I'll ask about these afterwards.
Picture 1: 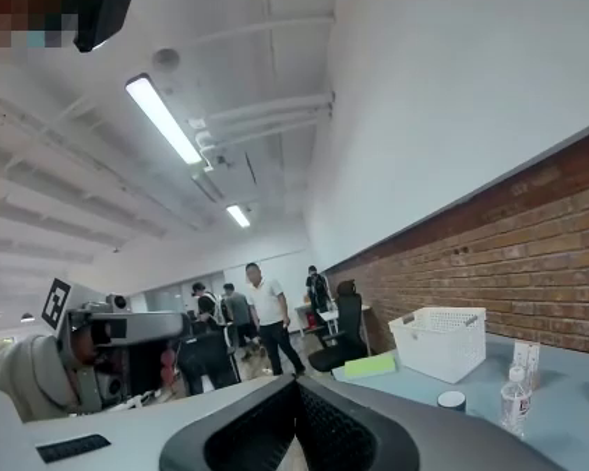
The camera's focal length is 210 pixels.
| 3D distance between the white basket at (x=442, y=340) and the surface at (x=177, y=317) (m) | 0.77 |
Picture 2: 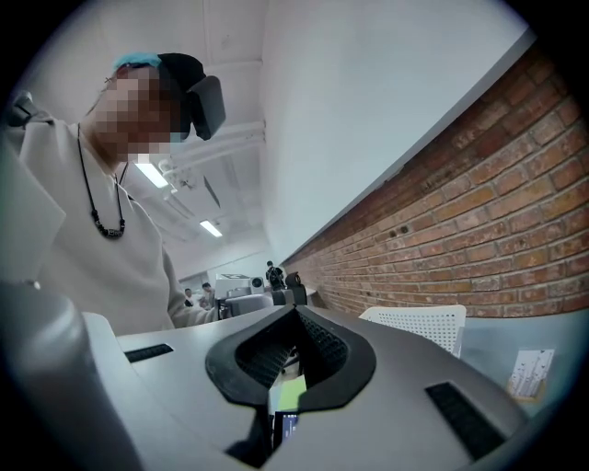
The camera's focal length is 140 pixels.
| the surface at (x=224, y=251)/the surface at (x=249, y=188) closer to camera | surface at (x=249, y=188) |
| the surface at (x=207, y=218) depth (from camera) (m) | 2.71 |
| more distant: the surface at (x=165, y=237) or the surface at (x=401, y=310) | surface at (x=165, y=237) |
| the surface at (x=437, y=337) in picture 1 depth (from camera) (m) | 0.58 |
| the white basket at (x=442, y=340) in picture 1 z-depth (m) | 0.57 |
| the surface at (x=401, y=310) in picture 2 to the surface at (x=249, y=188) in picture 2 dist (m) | 3.16 |
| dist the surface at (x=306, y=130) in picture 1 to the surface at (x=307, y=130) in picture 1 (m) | 0.02 |
